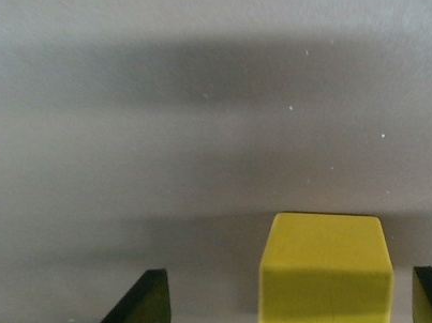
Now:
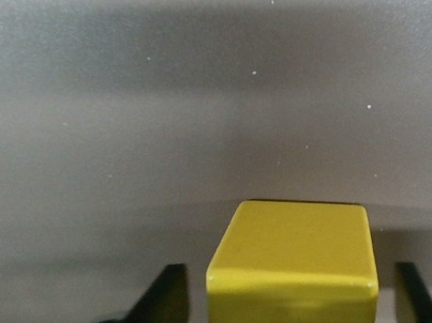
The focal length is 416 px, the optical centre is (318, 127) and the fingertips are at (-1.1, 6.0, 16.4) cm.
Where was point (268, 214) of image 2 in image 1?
[301, 223]
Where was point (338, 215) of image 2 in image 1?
[358, 224]
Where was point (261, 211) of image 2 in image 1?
[295, 221]
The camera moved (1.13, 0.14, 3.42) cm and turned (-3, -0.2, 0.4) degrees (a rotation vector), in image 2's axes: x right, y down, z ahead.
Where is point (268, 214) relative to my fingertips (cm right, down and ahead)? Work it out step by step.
Match in image 1: (301, 223)
Lens distortion: small
With the camera's turn undone = (301, 223) rotated by (3, 0.2, -0.4) degrees = (303, 200)
Disparity in x = 303 - 268 = 35 px
Pixels from centre = 303 - 318 = -15 px
Depth = (focal length * move right - pixels from centre * move ahead) / disparity = (416 * 1.13 - (-15) * 3.42) / 35 = (470.08 - (-51.3)) / 35 = 521.38 / 35 = 14.9 cm
Right of the camera = (x - centre x) * depth / focal length = (268 - 318) * 14.9 / 416 = -1.8 cm
Down from the camera = (y - centre y) * depth / focal length = (214 - 127) * 14.9 / 416 = 3.1 cm
Offset = (right, down, depth) - fingertips = (-1.8, 3.1, 14.9) - (-1.1, 6.0, 16.4) = (-0.7, -2.9, -1.5) cm
Between the fingers? no
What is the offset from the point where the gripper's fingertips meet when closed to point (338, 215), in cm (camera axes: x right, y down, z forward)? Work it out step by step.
Match in image 1: (358, 224)
Lens distortion: small
With the camera's turn undone = (358, 224) rotated by (3, 0.2, -0.4) degrees = (360, 201)
Disparity in x = 360 - 338 = 22 px
Pixels from centre = 360 - 318 = 42 px
Depth = (focal length * move right - pixels from centre * move ahead) / disparity = (416 * 1.13 - 42 * 3.42) / 22 = (470.08 - 143.64) / 22 = 326.44 / 22 = 14.8 cm
Right of the camera = (x - centre x) * depth / focal length = (338 - 318) * 14.8 / 416 = 0.7 cm
Down from the camera = (y - centre y) * depth / focal length = (215 - 127) * 14.8 / 416 = 3.1 cm
Offset = (right, down, depth) - fingertips = (0.7, 3.1, 14.8) - (-1.1, 6.0, 16.4) = (1.8, -2.9, -1.6) cm
Between the fingers? no
